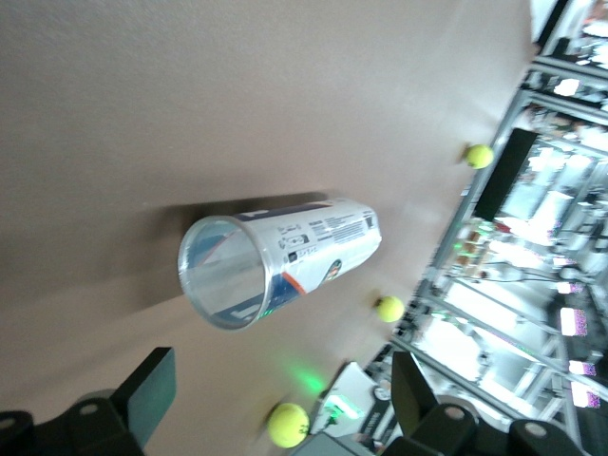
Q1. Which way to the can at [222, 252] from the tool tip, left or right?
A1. Left.

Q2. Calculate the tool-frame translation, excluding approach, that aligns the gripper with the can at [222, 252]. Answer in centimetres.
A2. 4.6 centimetres left, 4.1 centimetres up.

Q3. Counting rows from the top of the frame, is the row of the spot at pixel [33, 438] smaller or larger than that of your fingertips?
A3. Larger.

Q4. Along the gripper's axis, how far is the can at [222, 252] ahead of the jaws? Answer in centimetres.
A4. ~8.7 centimetres.

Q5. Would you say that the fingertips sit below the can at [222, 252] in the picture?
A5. Yes.

